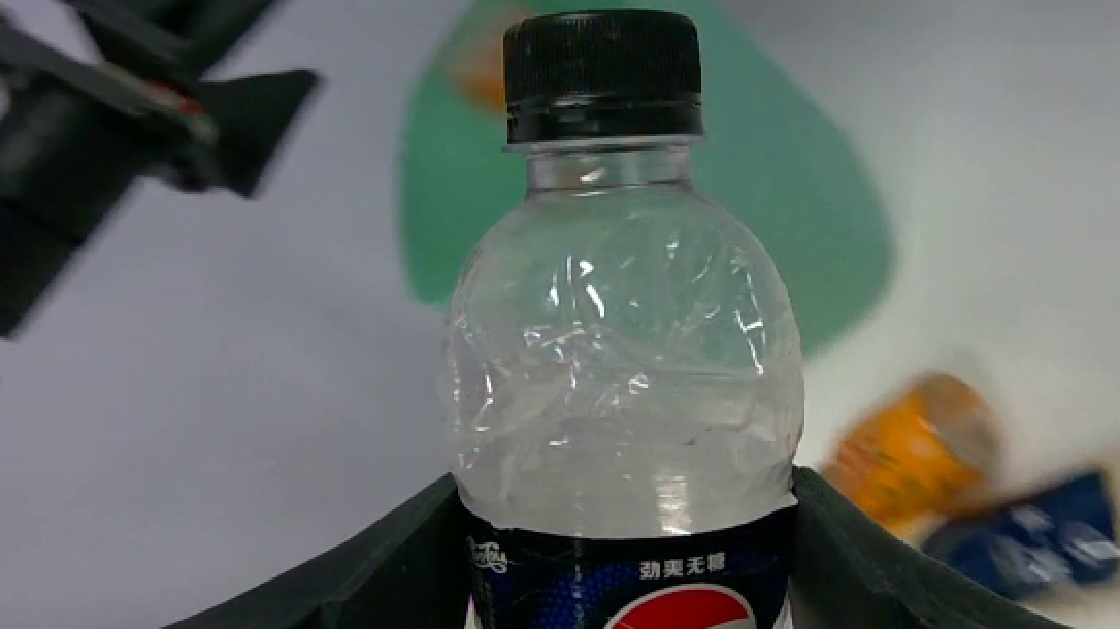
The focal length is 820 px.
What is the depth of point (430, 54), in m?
0.713
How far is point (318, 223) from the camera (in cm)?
69.3
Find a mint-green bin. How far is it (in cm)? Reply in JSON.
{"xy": [776, 163], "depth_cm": 44.0}
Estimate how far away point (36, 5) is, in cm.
53.8
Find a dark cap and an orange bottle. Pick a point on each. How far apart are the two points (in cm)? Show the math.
Dark cap: at (588, 75), depth ≈ 11.3 cm
Orange bottle: at (914, 456), depth ≈ 42.4 cm
Gap in the image plane ≈ 16.4 cm
Depth gap = 42.4 - 11.3 = 31.1 cm
Straight-line distance = √(gap in the image plane² + depth gap²) = √(16.4² + 31.1²) = 35.2 cm
